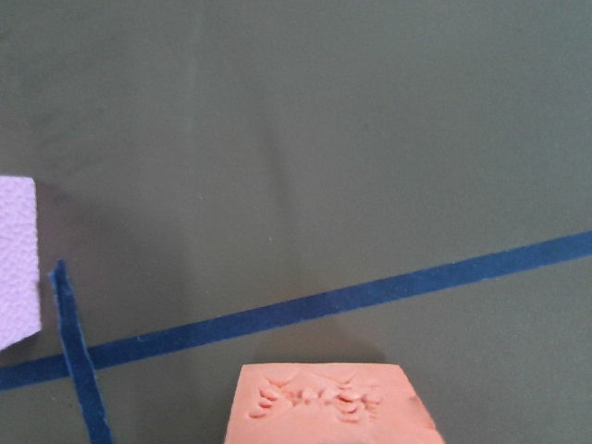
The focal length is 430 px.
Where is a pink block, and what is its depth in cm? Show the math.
Position in the image: (287, 402)
Opposite edges: (233, 403), (422, 403)
Size in the image = 422 - 233 = 189 px
Actual size ≈ 5.9 cm
Depth = focal length * actual size / size in the image = 430 * 5.9 / 189 = 13.4 cm
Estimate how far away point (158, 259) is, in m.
0.170
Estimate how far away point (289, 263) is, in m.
0.170
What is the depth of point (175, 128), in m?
0.167
